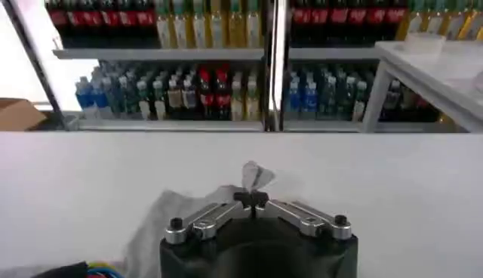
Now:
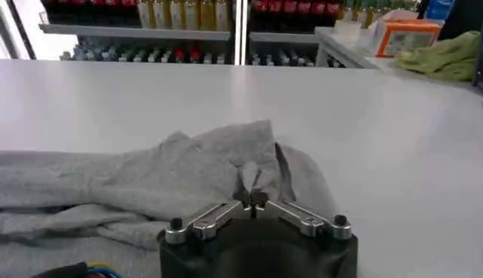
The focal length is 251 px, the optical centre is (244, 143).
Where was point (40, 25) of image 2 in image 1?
[54, 51]
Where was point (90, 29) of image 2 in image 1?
[107, 53]
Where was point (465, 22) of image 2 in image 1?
out of view
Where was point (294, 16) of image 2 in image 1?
[344, 28]
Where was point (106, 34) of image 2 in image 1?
[123, 57]
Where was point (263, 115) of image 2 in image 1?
out of view
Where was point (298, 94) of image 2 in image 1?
[414, 221]
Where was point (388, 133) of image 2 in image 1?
out of view
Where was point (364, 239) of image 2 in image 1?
out of view
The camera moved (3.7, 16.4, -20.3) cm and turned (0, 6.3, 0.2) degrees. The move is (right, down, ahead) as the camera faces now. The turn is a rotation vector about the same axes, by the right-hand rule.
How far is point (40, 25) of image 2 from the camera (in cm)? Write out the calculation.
Match in image 1: (54, 51)
Lens distortion: small
Without the rotation = (54, 51) rotated by (0, -6.3, -0.2) degrees = (6, 43)
Shift in x = 6 − 40 = -34 px
Pixels from centre = 6 − 244 = -238 px
Depth = (focal length × move right − pixels from centre × move ahead) / shift = (251 × 3.7 − (-238) × (-20.3)) / (-34) = (928.7 − 4831.4) / (-34) = -3902.7 / (-34) = 114.8 cm
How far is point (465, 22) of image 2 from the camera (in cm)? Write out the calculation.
Match in image 1: out of view, so can't triangulate
Estimated depth ≈ 93.5 cm
